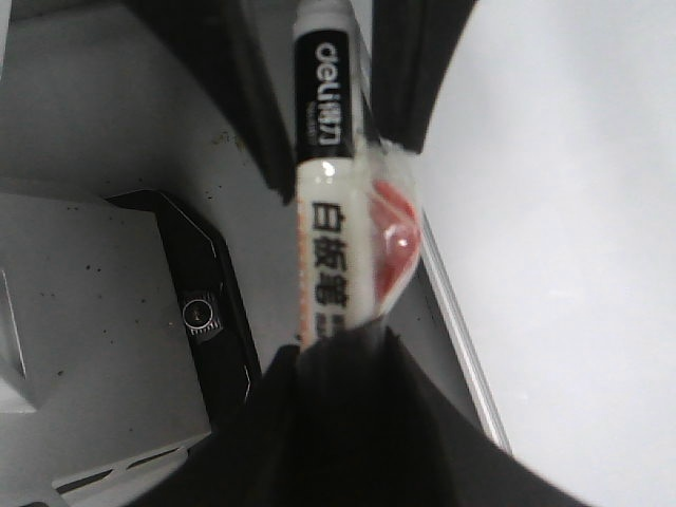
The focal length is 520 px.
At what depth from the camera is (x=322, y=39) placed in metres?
0.115

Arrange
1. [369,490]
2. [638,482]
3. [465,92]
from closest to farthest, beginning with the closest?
1. [369,490]
2. [638,482]
3. [465,92]

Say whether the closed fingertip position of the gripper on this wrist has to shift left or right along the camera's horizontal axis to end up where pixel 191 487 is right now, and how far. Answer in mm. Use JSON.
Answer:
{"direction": "left", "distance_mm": 21}

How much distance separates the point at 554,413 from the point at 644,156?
18.0 centimetres

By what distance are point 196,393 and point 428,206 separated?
22.68 inches

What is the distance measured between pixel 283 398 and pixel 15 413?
0.488m

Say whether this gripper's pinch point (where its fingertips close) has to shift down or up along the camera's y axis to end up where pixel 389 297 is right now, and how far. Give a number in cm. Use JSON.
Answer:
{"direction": "up", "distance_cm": 1.9}

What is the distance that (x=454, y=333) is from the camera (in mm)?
415

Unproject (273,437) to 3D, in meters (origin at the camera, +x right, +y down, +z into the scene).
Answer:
(-0.009, 0.029, 0.077)

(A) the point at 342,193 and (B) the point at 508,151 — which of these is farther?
(B) the point at 508,151

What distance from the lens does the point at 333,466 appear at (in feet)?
0.225

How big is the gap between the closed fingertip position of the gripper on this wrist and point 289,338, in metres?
0.992

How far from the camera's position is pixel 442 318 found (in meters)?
0.422

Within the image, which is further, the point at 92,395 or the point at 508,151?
the point at 92,395

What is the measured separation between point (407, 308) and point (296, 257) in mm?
263

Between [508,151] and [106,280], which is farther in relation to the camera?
[106,280]

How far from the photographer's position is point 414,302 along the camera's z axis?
1.119 m

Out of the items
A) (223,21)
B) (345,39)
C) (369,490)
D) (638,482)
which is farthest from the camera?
(638,482)

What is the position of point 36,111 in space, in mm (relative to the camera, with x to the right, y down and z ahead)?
(-622, -271, 1095)

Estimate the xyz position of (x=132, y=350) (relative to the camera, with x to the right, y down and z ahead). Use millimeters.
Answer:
(-265, 142, 685)

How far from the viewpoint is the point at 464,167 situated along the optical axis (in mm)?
392

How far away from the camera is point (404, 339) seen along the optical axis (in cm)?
110.0

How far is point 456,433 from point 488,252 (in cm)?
32.4

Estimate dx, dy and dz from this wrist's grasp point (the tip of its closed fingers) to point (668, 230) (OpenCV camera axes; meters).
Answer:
(0.183, -0.038, 0.177)

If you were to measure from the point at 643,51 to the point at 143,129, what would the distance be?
1.027m

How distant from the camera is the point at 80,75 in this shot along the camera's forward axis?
1.132 meters

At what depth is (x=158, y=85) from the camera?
1151 mm
